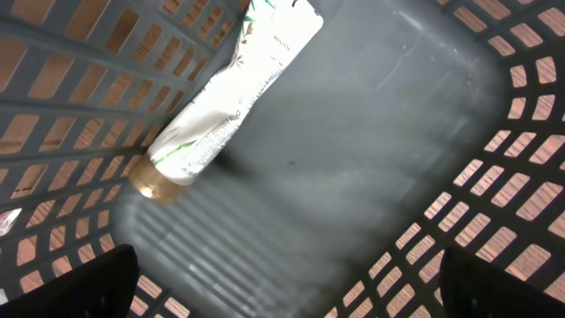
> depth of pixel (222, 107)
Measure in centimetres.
23.3 cm
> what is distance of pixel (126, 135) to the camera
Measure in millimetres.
221 mm
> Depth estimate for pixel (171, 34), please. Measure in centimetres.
18.8 cm
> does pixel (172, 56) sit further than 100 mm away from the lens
yes
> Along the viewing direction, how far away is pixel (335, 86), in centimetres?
26.1 cm
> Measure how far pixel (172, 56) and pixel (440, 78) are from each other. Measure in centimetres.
22.2 cm
